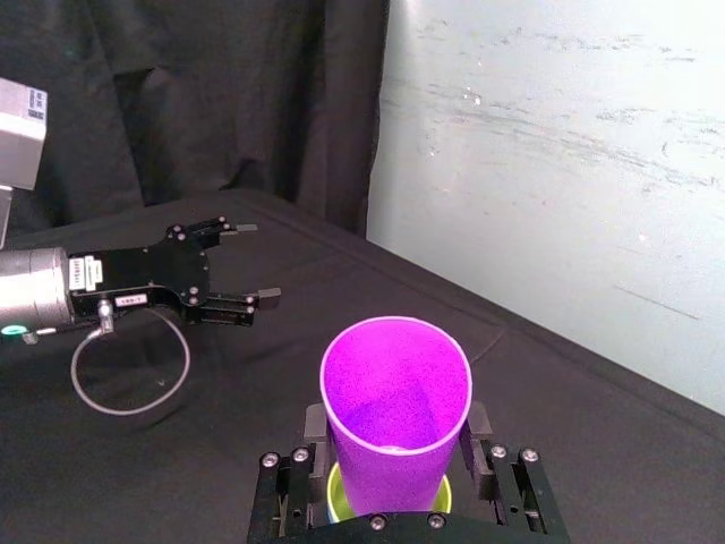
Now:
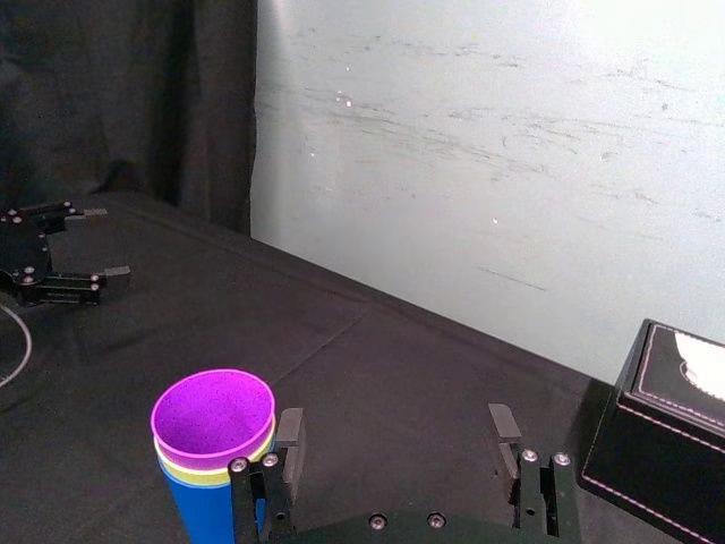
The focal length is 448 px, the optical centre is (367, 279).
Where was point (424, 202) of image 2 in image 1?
[556, 210]
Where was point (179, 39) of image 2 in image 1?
[309, 37]
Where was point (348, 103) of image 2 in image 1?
[477, 101]
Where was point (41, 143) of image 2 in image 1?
[181, 143]
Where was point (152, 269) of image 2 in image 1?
[281, 274]
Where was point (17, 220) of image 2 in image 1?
[181, 237]
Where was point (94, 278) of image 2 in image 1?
[249, 300]
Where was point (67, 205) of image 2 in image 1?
[222, 220]
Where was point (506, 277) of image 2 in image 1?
[650, 300]
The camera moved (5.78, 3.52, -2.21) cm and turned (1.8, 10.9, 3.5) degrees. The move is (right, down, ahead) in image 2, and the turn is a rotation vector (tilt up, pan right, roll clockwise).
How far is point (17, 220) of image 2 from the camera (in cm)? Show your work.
In image 1: (181, 237)
Lens distortion: small
With the camera's turn undone = (181, 237) rotated by (-1.8, -10.9, -3.5) degrees = (70, 263)
Shift in x = 70 − 17 = 53 px
Pixels from centre = 70 − 367 = -297 px
Depth = (focal length × move right − pixels from centre × move ahead) / shift = (448 × 5.78 − (-297) × (-2.21)) / 53 = (2589.44 − 656.37) / 53 = 1933.07 / 53 = 36.5 cm
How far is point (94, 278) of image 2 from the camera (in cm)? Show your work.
In image 1: (249, 300)
Lens distortion: small
With the camera's turn undone = (249, 300) rotated by (-1.8, -10.9, -3.5) degrees = (154, 327)
Shift in x = 154 − 94 = 60 px
Pixels from centre = 154 − 367 = -213 px
Depth = (focal length × move right − pixels from centre × move ahead) / shift = (448 × 5.78 − (-213) × (-2.21)) / 60 = (2589.44 − 470.73) / 60 = 2118.71 / 60 = 35.3 cm
